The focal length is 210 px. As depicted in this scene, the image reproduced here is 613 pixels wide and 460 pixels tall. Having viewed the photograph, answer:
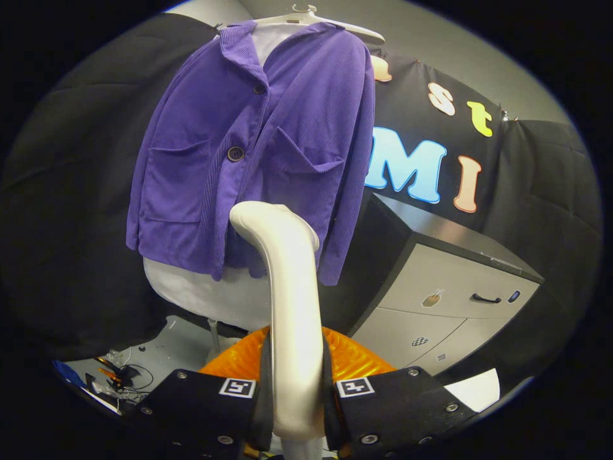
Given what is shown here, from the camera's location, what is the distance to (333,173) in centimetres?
27.3

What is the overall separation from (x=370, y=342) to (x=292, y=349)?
40.3 cm

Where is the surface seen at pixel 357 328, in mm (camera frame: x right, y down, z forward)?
(106, 229, 375)

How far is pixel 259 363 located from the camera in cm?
8.1

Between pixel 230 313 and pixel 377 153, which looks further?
pixel 377 153

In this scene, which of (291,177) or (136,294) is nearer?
(291,177)

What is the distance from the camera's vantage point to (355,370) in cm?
7.5

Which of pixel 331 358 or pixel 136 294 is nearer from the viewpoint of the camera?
pixel 331 358

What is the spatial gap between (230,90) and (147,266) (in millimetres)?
379

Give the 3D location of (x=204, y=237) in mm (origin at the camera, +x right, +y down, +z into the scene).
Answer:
(-142, 11, 268)

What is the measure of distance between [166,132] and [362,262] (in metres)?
0.475

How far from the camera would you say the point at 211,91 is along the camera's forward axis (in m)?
0.226

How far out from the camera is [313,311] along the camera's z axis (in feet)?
0.373

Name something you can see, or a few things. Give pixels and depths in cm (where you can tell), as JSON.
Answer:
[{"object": "purple jacket", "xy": [251, 153], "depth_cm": 25.0}, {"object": "white form", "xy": [212, 294], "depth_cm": 31.8}, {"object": "steamer", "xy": [289, 306], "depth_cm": 11.1}, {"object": "white hanger", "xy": [311, 18]}, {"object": "grey cabinet", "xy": [455, 287], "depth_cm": 30.1}]

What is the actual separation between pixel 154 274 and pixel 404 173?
889 mm

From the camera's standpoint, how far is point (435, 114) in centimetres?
68.4

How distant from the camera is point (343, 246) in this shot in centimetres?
32.8

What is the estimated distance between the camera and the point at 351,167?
30.0 centimetres
